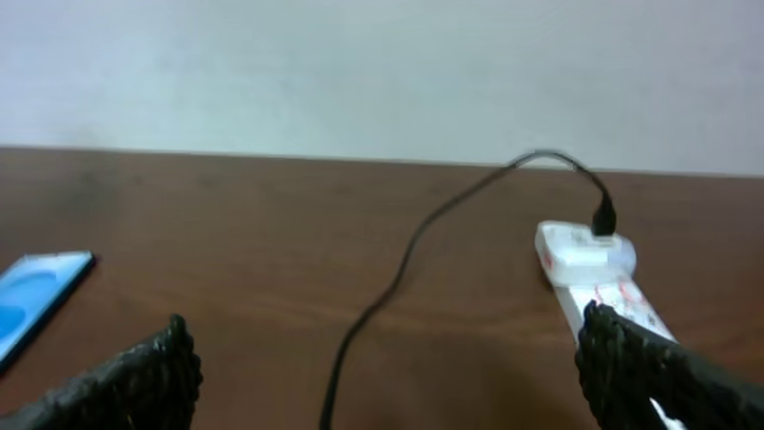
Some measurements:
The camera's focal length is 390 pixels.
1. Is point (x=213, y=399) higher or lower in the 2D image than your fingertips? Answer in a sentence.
Point (x=213, y=399) is lower in the 2D image.
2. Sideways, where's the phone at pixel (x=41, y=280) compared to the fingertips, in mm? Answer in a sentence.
The horizontal offset in the image from the tool tip to the phone at pixel (x=41, y=280) is 321 mm to the left.
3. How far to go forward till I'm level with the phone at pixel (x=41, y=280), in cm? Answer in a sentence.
In the pointing direction, the distance still to close between the jaws and the phone at pixel (x=41, y=280) is 23.0 cm.
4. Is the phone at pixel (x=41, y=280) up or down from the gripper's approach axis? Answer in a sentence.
In the tool frame, the vertical direction toward the phone at pixel (x=41, y=280) is down.
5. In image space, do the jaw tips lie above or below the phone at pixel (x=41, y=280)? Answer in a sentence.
The jaw tips appear below the phone at pixel (x=41, y=280) in the 2D image.
